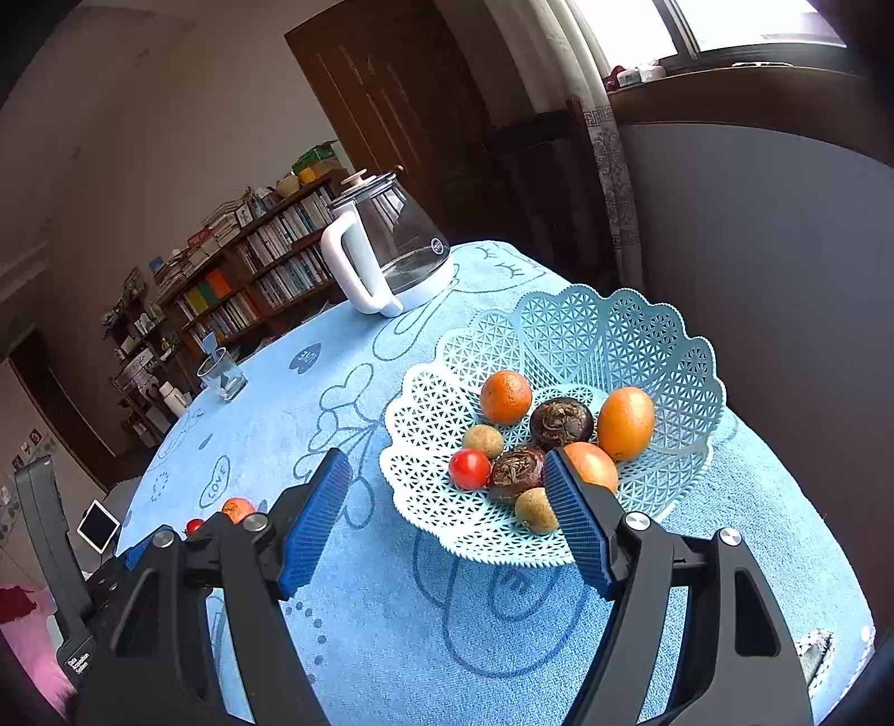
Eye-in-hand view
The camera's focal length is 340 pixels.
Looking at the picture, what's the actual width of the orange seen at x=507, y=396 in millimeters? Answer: 37 mm
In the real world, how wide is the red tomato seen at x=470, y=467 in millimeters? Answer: 26 mm
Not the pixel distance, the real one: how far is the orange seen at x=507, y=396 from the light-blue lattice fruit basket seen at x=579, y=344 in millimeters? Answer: 80 mm
